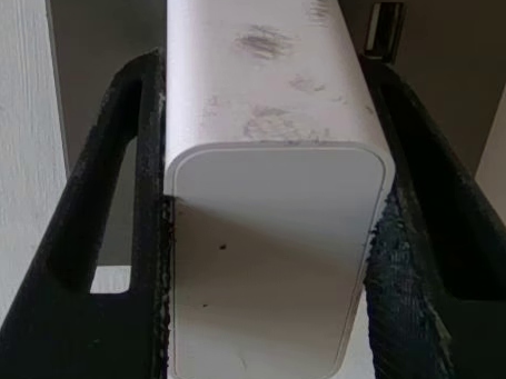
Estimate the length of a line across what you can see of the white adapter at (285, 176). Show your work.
Actual size: about 3.0 cm
Endpoints: (165, 176), (393, 176)
Size in the image = 393 - 165 = 228 px
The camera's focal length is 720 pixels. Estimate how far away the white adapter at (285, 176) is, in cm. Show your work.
Depth = focal length * actual size / size in the image = 720 * 3.0 / 228 = 9.5 cm
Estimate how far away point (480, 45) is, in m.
0.136
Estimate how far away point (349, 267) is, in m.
0.108
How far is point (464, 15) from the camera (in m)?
0.131
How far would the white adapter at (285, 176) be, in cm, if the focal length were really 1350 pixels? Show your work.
Depth = focal length * actual size / size in the image = 1350 * 3.0 / 228 = 17.8 cm
